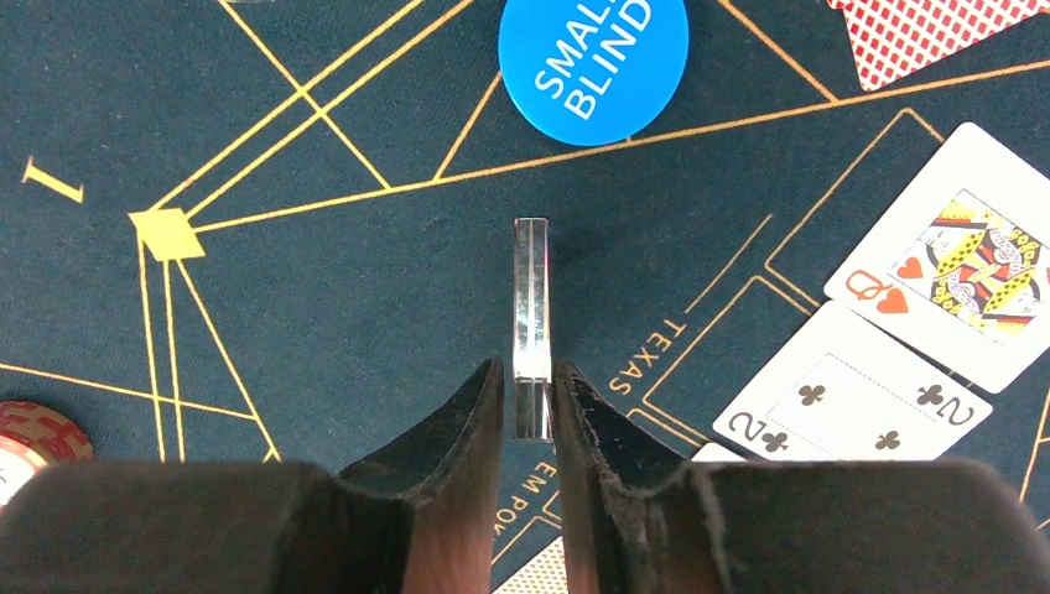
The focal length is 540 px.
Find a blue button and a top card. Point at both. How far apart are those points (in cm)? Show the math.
Blue button: pixel (592, 52), depth ~ 14.1 cm
Top card: pixel (942, 277), depth ~ 17.6 cm
Offset across the image ~ 13.4 cm
Depth offset = 17.6 - 14.1 = 3.5 cm
Straight-line distance = sqrt(offset across the image**2 + depth offset**2) = sqrt(13.4**2 + 3.5**2) = 13.8 cm
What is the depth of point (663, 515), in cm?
3.7
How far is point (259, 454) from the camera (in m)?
0.201
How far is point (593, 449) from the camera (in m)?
0.082
